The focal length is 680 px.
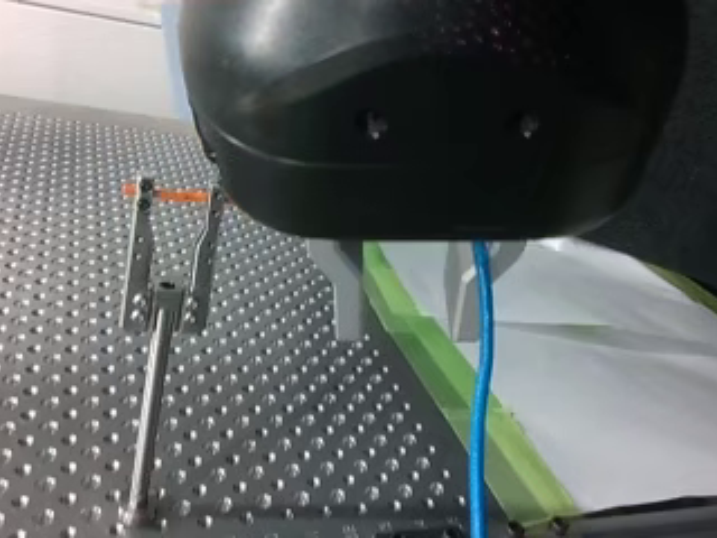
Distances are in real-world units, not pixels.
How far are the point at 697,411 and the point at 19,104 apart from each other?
0.754 meters

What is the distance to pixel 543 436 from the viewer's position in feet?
1.477

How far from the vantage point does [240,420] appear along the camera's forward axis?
0.392m

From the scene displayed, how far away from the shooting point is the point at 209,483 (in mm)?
341

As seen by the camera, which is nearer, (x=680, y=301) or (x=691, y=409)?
(x=691, y=409)

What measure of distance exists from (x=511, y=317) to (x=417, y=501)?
0.892ft

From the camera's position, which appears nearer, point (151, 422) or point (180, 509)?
point (151, 422)

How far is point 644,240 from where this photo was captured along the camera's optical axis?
846mm

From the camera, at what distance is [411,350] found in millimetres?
503

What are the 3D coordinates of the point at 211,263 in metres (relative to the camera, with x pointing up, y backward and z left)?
(0.002, -0.260, 0.056)

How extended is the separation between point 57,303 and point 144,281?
229 millimetres

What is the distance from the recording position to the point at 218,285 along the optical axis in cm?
52.0

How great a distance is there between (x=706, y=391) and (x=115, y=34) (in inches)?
42.86

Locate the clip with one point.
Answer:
(173, 252)

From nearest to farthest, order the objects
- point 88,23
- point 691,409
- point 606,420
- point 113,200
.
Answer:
point 606,420
point 691,409
point 113,200
point 88,23

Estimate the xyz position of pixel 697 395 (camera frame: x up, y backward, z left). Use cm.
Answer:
(-10.6, -56.8, -28.3)

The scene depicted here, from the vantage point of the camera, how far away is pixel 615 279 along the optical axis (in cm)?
77.6

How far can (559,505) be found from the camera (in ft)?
1.283
